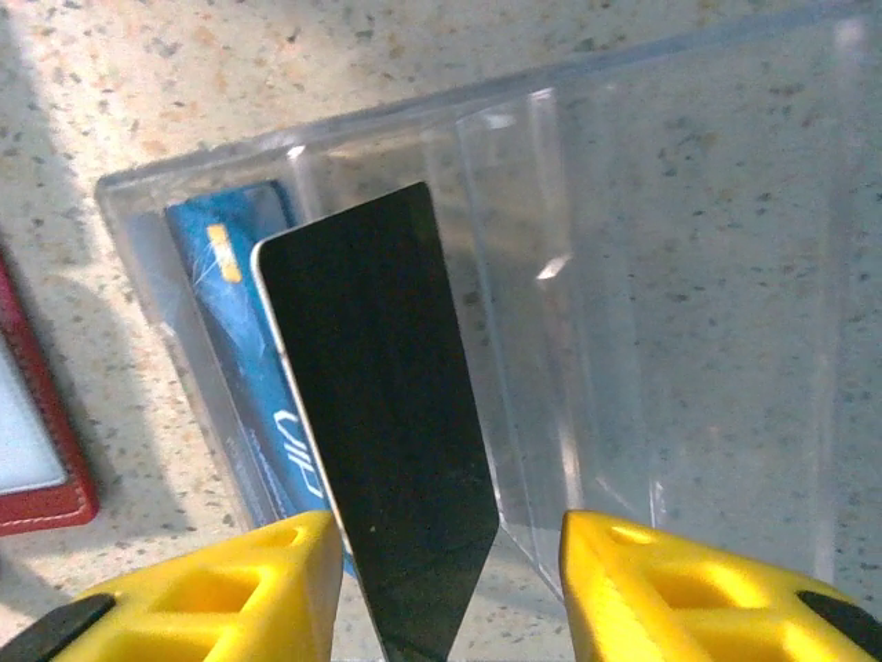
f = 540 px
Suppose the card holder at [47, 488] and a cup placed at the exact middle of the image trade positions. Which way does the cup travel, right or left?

Left.

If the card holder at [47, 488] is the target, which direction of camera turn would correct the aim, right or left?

Left.

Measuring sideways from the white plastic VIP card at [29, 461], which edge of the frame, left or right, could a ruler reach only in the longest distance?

Right.

